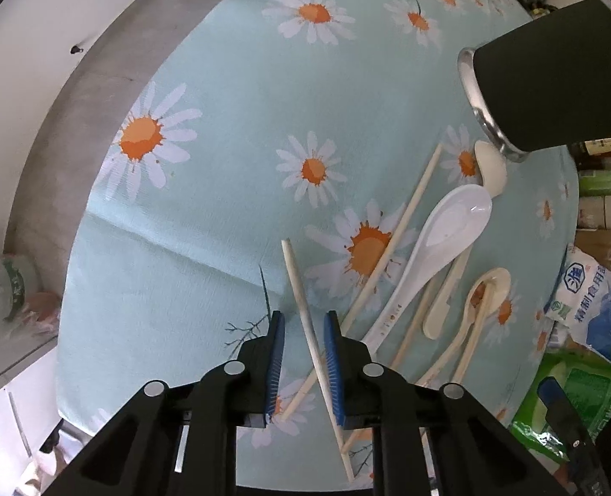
> Distance of the worktop at (229, 110) relative to the spot at (474, 405) (cm)?
15.7
> Tell me the distance between the white spoon at (438, 251) and the spot at (107, 410). Measure in cm.
22.3
> distance the spot at (171, 159) and the spot at (281, 245)
Measure in cm.
7.0
